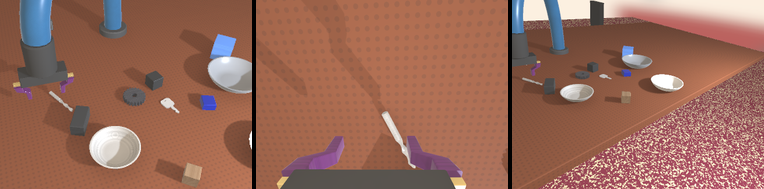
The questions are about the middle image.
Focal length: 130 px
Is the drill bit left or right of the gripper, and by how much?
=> Right 24mm.
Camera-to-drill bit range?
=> 148mm.
